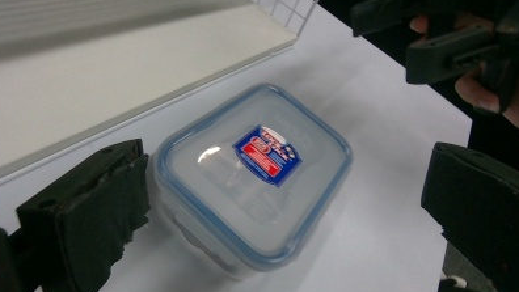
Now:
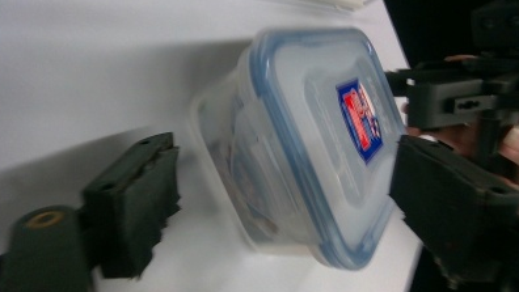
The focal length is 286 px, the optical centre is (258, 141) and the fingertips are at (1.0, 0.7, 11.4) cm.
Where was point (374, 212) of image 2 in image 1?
[298, 218]
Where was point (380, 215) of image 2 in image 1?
[308, 217]
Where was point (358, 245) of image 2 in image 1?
[282, 249]
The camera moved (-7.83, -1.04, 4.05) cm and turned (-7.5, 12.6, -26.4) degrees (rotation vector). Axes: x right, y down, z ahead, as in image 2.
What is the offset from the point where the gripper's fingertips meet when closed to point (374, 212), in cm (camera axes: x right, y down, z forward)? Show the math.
Same point in image 1: (298, 218)
Lens distortion: small
Corrected for the turn = (298, 218) rotated by (7.5, -12.6, 26.4) degrees = (207, 176)
Shift in x = 207 - 374 = -167 px
Pixels from centre = 207 - 258 = -51 px
Depth = (focal length * move right - pixels from centre * move ahead) / shift = (286 * (-7.83) - (-51) * 4.05) / (-167) = (-2239.38 - (-206.55)) / (-167) = -2032.83 / (-167) = 12.2 cm
Right of the camera = (x - centre x) * depth / focal length = (374 - 258) * 12.2 / 286 = 4.9 cm
Down from the camera = (y - centre y) * depth / focal length = (212 - 141) * 12.2 / 286 = 3.0 cm
Offset = (right, down, depth) - fingertips = (4.9, 3.0, 12.2) - (1.0, 0.7, 11.4) = (3.9, 2.3, 0.8) cm
Is that point where the fingertips would close? no
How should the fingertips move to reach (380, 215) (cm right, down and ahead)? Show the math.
Same point in image 1: (308, 217)
Lens distortion: small
Corrected for the turn = (308, 217) rotated by (7.5, -12.6, 26.4) degrees = (217, 179)
Shift in x = 217 - 380 = -163 px
Pixels from centre = 217 - 258 = -41 px
Depth = (focal length * move right - pixels from centre * move ahead) / shift = (286 * (-7.83) - (-41) * 4.05) / (-163) = (-2239.38 - (-166.05)) / (-163) = -2073.33 / (-163) = 12.7 cm
Right of the camera = (x - centre x) * depth / focal length = (380 - 258) * 12.7 / 286 = 5.4 cm
Down from the camera = (y - centre y) * depth / focal length = (215 - 141) * 12.7 / 286 = 3.3 cm
Offset = (right, down, depth) - fingertips = (5.4, 3.3, 12.7) - (1.0, 0.7, 11.4) = (4.4, 2.6, 1.3) cm
Is that point where the fingertips would close? no
